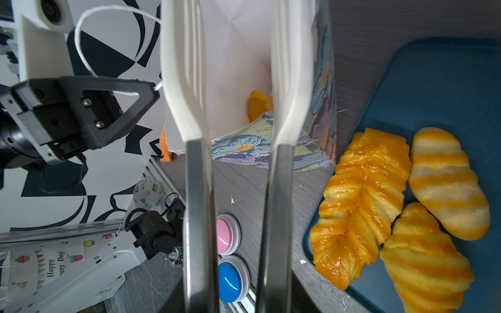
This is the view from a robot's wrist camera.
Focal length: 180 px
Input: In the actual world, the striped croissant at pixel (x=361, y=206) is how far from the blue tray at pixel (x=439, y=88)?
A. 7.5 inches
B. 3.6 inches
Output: A.
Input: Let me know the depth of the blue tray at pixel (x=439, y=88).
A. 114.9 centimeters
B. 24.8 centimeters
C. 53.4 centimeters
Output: B.
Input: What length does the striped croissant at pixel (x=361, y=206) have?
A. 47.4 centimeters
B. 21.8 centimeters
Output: B.
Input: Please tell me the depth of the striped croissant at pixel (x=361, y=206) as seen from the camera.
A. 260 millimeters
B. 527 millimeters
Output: A.
